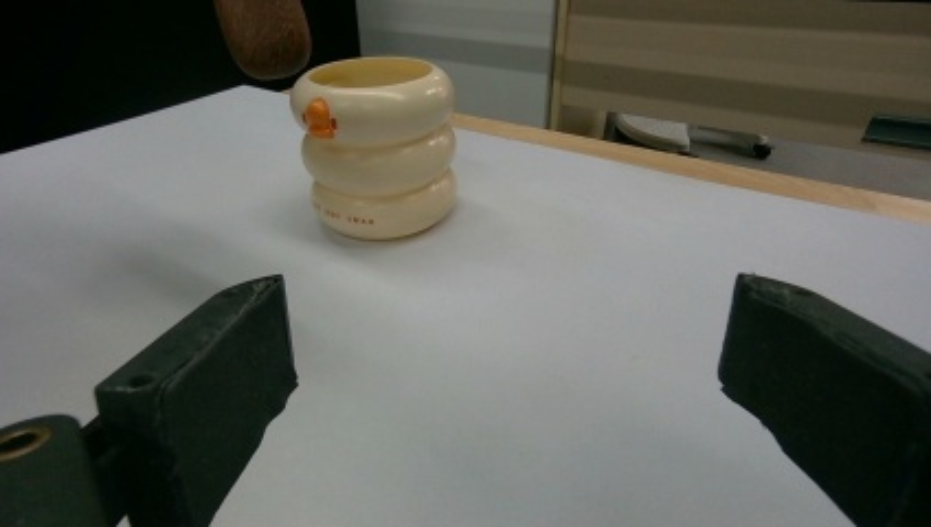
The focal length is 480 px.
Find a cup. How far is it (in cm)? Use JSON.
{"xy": [378, 150], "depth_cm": 28.5}
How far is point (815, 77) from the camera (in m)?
1.133
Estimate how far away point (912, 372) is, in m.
0.061
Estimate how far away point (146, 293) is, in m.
0.280
